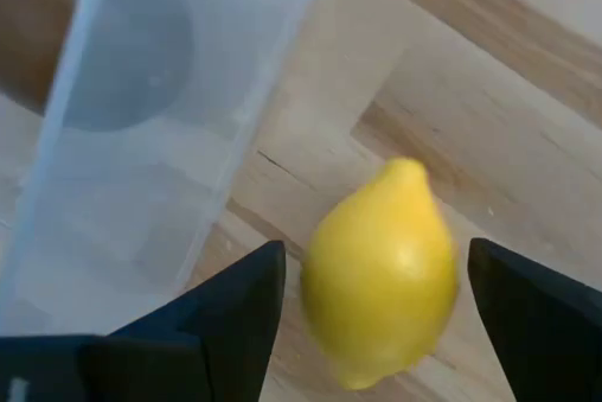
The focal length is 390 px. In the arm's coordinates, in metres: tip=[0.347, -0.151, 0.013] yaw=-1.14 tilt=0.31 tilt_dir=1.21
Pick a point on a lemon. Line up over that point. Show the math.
Lemon: pixel (380, 270)
Where the gripper would land: (382, 254)
Gap right in the picture ≈ 0.002 m
Gap up in the picture ≈ 0.001 m
Picture right, in the arm's axes = (cos(yaw), sin(yaw)) = (cos(-1.14), sin(-1.14)) = (0.418, -0.909)
Picture up, in the arm's axes = (-sin(yaw), cos(yaw)) = (0.909, 0.418)
Move = gap right * picture right + gap up * picture up = 0.002 * (0.418, -0.909) + 0.001 * (0.909, 0.418) = (0.002, -0.001) m
Target = tip + move = (0.347, -0.151) + (0.002, -0.001) = (0.349, -0.152) m
Length of the move = sqrt(0.002^2 + (-0.001)^2) = 0.002 m
Lined up before moving (within 0.02 m)? 0.002 < 0.02, so yes
